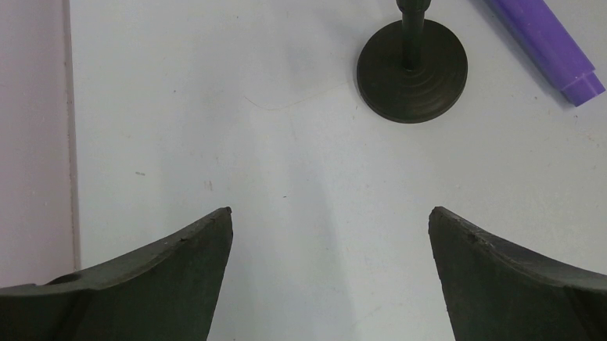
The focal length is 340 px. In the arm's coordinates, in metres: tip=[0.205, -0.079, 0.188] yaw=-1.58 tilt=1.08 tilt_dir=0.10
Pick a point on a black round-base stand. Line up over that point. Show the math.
Black round-base stand: at (413, 59)
Going straight down, the gripper lands at: (371, 229)
Error right in the image: about 0.047 m
Error up in the image: about 0.152 m
Image right, in the arm's axes = (cos(yaw), sin(yaw)) = (cos(-1.58), sin(-1.58)) = (-0.009, -1.000)
Image up, in the arm's axes = (-sin(yaw), cos(yaw)) = (1.000, -0.009)
Move = error right * image right + error up * image up = 0.047 * (-0.009, -1.000) + 0.152 * (1.000, -0.009) = (0.152, -0.048) m
New position = tip + move = (0.205, -0.079) + (0.152, -0.048) = (0.357, -0.127) m
Distance to move = sqrt(0.152^2 + (-0.048)^2) = 0.159 m
Lined up already (within 0.02 m)? 0.159 >= 0.02, so no
